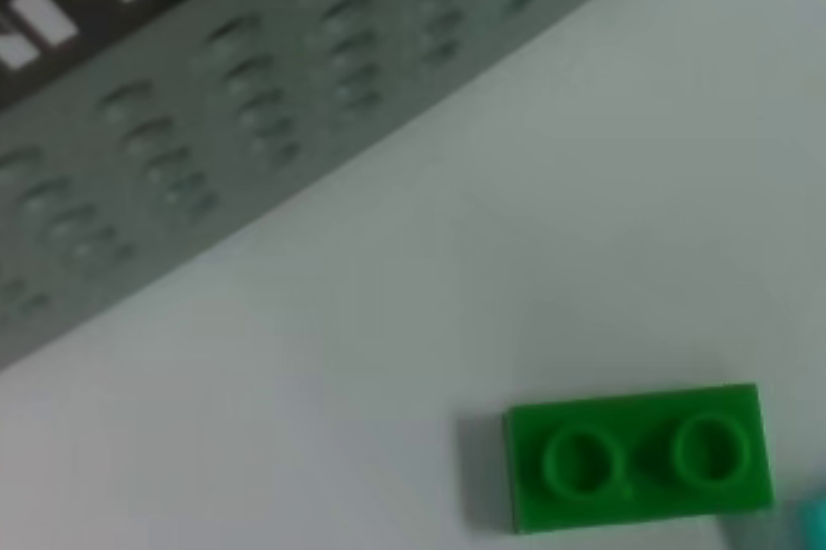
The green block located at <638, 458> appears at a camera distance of 18.8 cm.
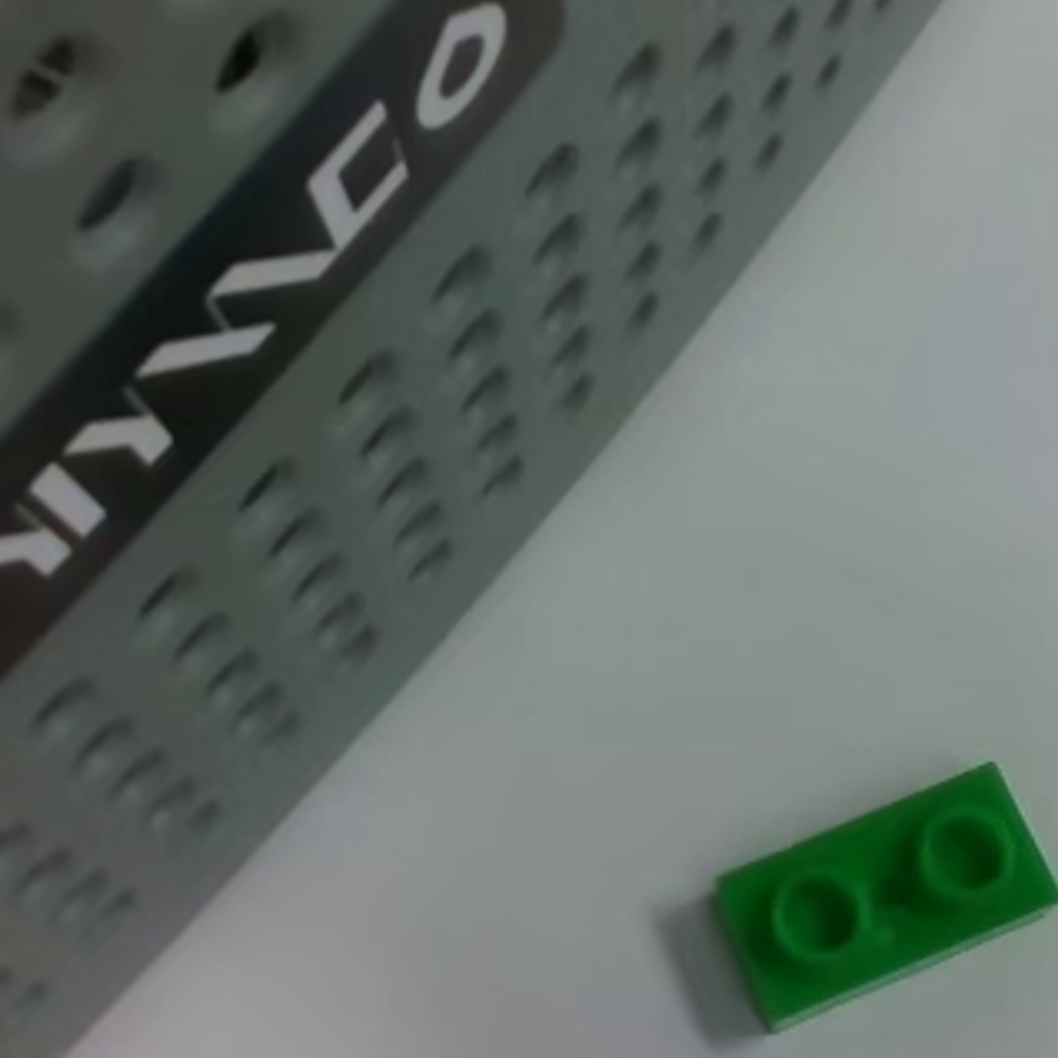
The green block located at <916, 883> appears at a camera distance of 20.0 cm.
